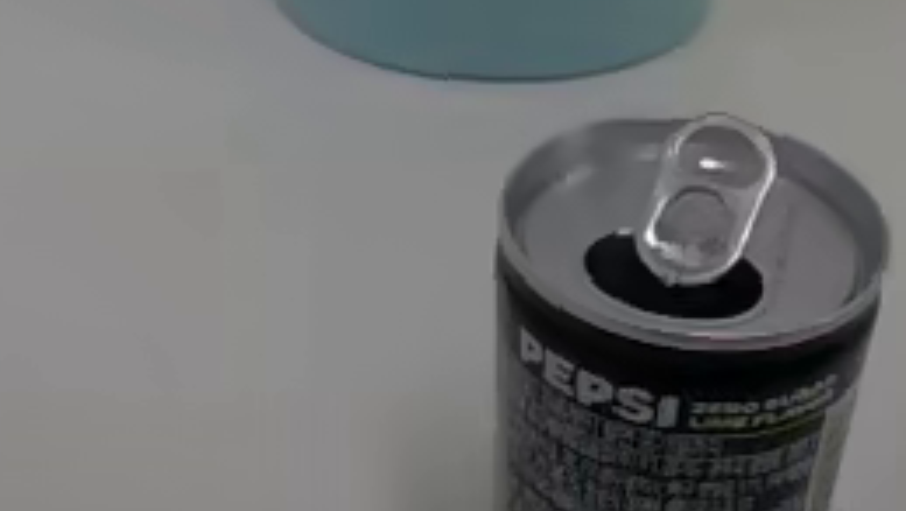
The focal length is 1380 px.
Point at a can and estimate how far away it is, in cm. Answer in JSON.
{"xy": [680, 460], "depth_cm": 17.4}
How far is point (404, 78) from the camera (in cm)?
41.3
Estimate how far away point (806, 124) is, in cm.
40.2
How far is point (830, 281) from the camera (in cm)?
17.5
